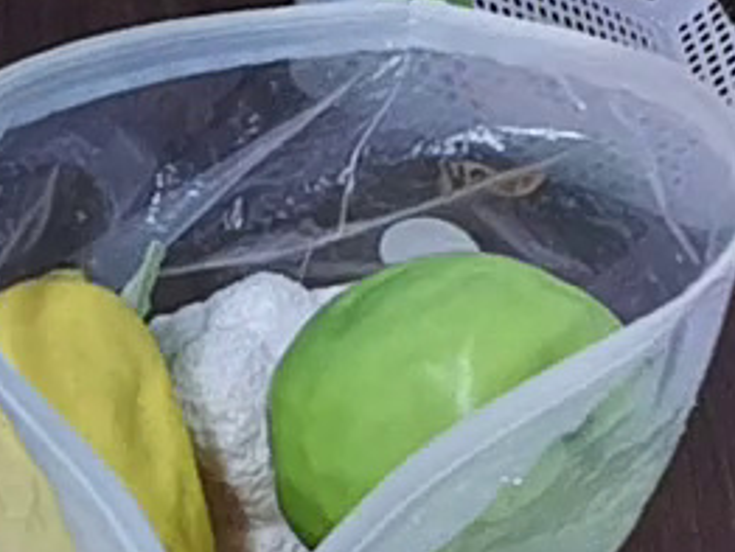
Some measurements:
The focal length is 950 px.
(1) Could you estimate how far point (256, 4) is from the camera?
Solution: 20.1in
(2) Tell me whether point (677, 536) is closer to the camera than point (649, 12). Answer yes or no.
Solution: yes
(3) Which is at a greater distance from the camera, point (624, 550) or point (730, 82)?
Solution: point (730, 82)
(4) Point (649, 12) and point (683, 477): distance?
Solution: 13.9in
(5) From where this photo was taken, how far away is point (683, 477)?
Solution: 18.3in
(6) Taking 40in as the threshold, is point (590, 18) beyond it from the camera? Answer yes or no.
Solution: no
